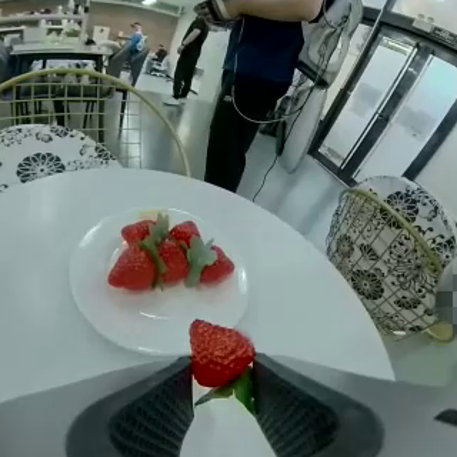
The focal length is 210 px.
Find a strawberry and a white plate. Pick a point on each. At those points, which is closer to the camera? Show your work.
Strawberry: at (220, 352), depth ≈ 10.9 cm
White plate: at (150, 322), depth ≈ 14.8 cm
Compare the depths: 10.9 < 14.8
Answer: strawberry
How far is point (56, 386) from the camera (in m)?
0.10
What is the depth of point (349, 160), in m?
3.02
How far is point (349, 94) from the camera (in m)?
2.68
